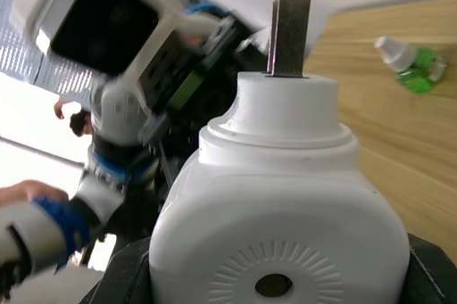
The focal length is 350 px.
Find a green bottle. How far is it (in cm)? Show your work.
Pixel: (419, 67)
Edges: (383, 59), (442, 77)
Apparent span = √((442 − 383)² + (77 − 59)²) = 62 px
Physical span ≈ 6.9 cm
Depth = focal length × physical span ÷ apparent span = 350 × 6.9 ÷ 62 = 39.0 cm
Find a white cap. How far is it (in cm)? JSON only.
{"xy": [399, 53], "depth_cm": 36.2}
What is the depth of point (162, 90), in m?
0.174
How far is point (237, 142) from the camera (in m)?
0.071
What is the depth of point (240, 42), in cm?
17.4
